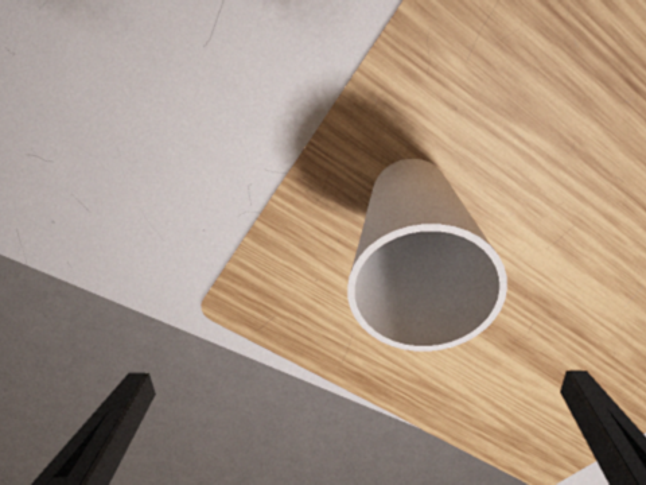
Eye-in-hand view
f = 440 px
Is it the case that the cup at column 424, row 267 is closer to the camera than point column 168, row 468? Yes.
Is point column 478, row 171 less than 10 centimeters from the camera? No.
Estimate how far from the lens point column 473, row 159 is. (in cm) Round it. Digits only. 26
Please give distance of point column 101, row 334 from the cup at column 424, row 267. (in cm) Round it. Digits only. 159
